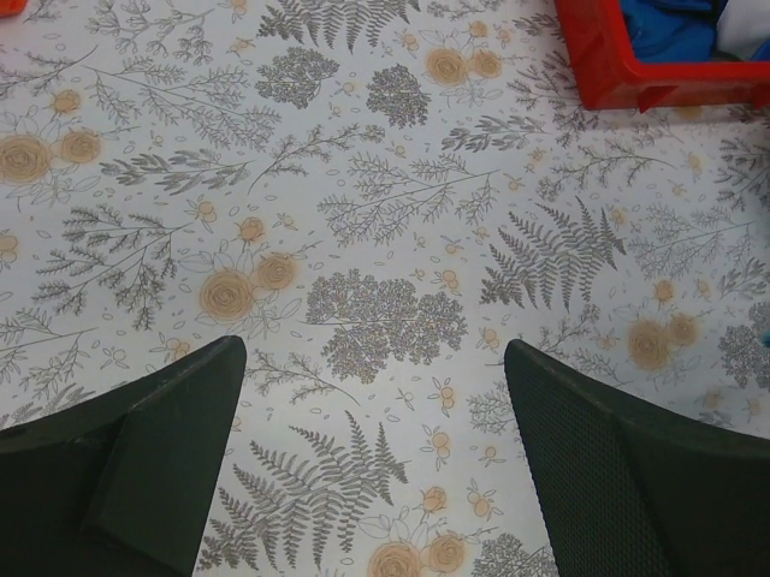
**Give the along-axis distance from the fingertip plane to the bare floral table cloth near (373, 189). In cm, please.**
23.8 centimetres

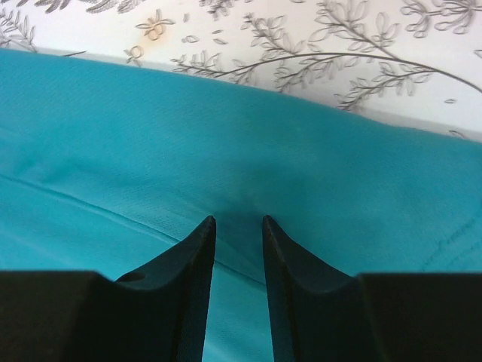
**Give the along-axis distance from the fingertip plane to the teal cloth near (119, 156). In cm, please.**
3.3 centimetres

